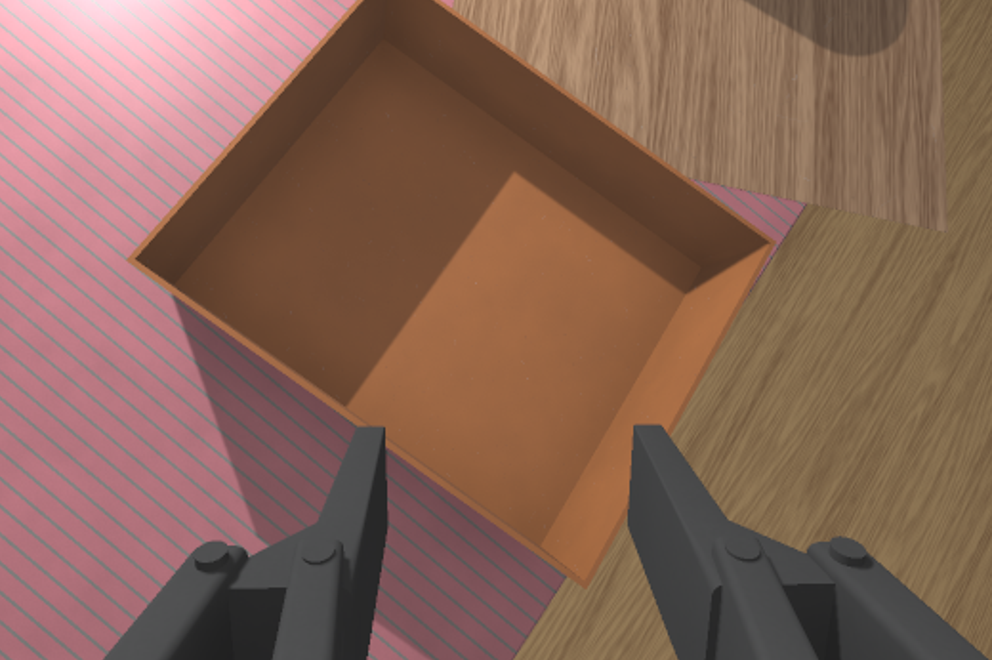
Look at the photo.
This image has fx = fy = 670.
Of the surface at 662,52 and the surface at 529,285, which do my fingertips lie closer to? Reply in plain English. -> Given the surface at 662,52 and the surface at 529,285, the closer one to the gripper is the surface at 529,285.
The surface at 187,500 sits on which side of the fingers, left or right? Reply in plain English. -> To line up with the surface at 187,500, the gripper must shift left.
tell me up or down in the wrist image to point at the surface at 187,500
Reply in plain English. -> To face the surface at 187,500 head-on, the arm should shift in its camera frame down.
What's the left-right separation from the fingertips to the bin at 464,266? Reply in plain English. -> The horizontal offset in the image from the tool tip to the bin is 7 millimetres to the left.
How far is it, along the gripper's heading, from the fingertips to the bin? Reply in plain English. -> The along-axis distance from the fingertips to the bin works out to 274 millimetres.
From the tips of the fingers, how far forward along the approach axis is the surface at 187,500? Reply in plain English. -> In the pointing direction, the distance still to close between the jaws and the surface at 187,500 is 196 millimetres.
